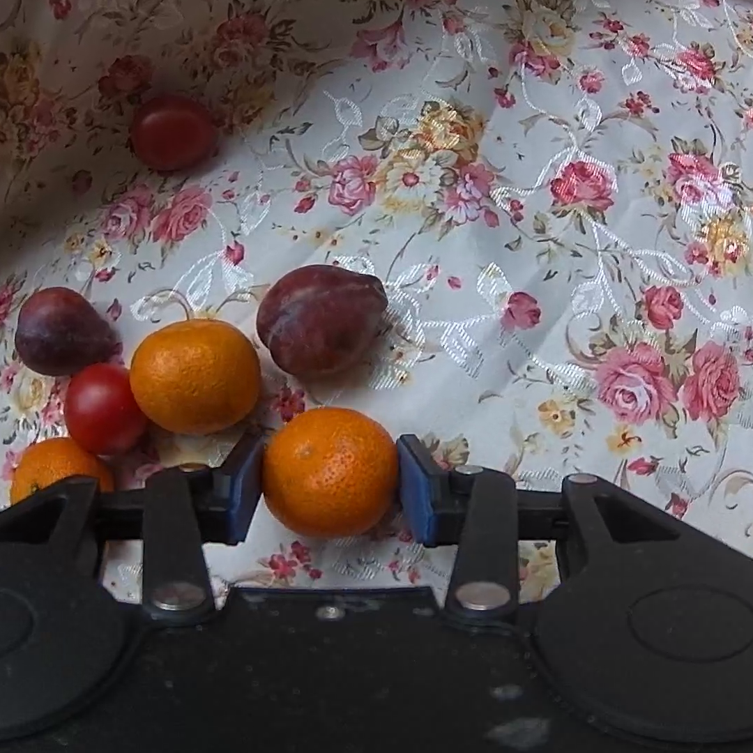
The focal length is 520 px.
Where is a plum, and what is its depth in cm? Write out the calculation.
Pixel: (320, 320)
Edges: (258, 306), (376, 338)
Size in pixels = sqrt((376 - 258)^2 + (338 - 306)^2) = 122 px
Real size ≈ 4.0 cm
Distance = focal length * real size / size in pixels = 520 * 4.0 / 122 = 17.0 cm
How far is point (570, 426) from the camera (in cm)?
15.9
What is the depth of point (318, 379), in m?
0.182
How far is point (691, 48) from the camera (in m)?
0.196
